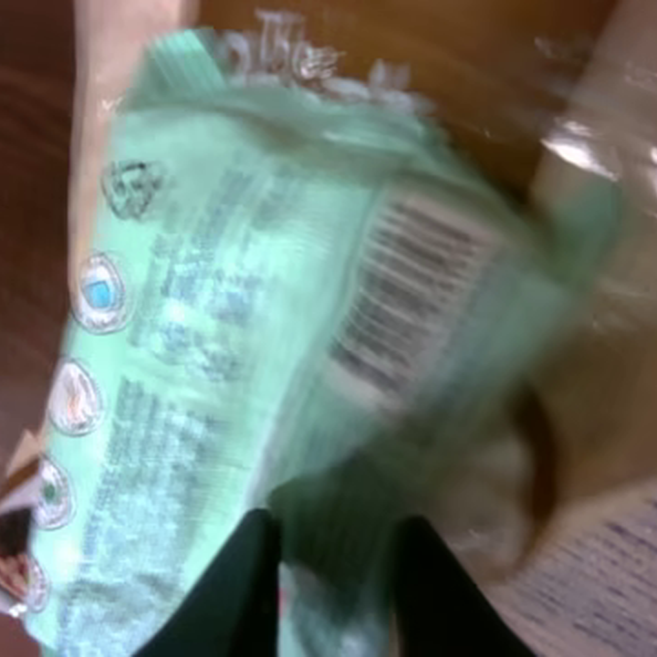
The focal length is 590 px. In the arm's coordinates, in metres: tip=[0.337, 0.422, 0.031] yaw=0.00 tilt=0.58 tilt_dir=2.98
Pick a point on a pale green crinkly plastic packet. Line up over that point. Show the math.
Pale green crinkly plastic packet: pixel (325, 300)
Spot straight below the gripper: (353, 543)
Gap right in the picture: about -0.007 m
Gap up in the picture: about 0.039 m
Picture right, in the arm's axes = (cos(yaw), sin(yaw)) = (cos(0.00), sin(0.00)) = (1.000, 0.000)
Picture up, in the arm's axes = (-sin(yaw), cos(yaw)) = (0.000, 1.000)
Move = gap right * picture right + gap up * picture up = -0.007 * (1.000, 0.000) + 0.039 * (0.000, 1.000) = (-0.007, 0.039) m
Goal = tip + move = (0.337, 0.422) + (-0.007, 0.039) = (0.330, 0.461) m
Length of the move = sqrt((-0.007)^2 + 0.039^2) = 0.040 m
Lined up already (within 0.02 m)? 0.040 >= 0.02, so no
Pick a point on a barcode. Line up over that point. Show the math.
Barcode: pixel (429, 249)
Spot straight below the gripper: (353, 543)
Gap right in the picture: about 0.007 m
Gap up in the picture: about 0.048 m
Picture right, in the arm's axes = (cos(yaw), sin(yaw)) = (cos(0.00), sin(0.00)) = (1.000, 0.000)
Picture up, in the arm's axes = (-sin(yaw), cos(yaw)) = (0.000, 1.000)
Move = gap right * picture right + gap up * picture up = 0.007 * (1.000, 0.000) + 0.048 * (0.000, 1.000) = (0.007, 0.048) m
Goal = tip + move = (0.337, 0.422) + (0.007, 0.048) = (0.344, 0.470) m
Length of the move = sqrt(0.007^2 + 0.048^2) = 0.049 m
Lined up already (within 0.02 m)? 0.049 >= 0.02, so no
